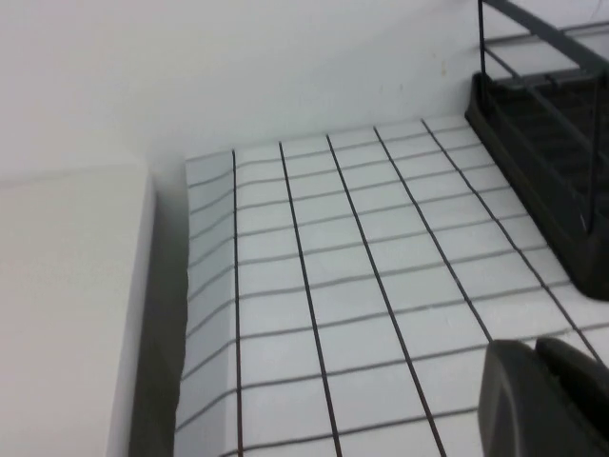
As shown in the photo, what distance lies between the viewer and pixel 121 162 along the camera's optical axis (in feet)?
1.917

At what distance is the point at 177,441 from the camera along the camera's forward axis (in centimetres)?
32.3

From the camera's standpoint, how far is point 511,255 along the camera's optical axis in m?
0.416

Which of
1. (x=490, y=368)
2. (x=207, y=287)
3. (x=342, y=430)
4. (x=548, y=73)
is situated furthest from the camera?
(x=548, y=73)

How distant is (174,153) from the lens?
0.585 metres

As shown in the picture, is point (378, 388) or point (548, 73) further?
point (548, 73)

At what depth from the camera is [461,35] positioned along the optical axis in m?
0.551

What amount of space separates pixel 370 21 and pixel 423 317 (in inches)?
11.62

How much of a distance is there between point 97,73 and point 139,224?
145 millimetres

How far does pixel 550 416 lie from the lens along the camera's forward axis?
3.25 inches

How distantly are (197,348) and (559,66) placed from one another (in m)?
0.455

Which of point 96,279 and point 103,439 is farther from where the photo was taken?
point 96,279

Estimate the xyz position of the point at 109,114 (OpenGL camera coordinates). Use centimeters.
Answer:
(-18.7, 11.3, -55.3)

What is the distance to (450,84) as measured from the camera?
1.899 ft

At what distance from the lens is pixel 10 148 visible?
0.561 m

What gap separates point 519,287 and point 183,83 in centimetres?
34.9

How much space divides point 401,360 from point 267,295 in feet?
0.351

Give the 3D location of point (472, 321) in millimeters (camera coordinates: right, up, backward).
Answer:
(105, -55, -368)

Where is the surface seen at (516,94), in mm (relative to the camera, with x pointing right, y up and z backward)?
(209, 139, -581)

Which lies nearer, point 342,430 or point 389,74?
point 342,430

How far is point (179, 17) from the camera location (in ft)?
1.676

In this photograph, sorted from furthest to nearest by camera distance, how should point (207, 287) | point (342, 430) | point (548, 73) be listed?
point (548, 73)
point (207, 287)
point (342, 430)

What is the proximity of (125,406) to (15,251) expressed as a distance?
210 millimetres
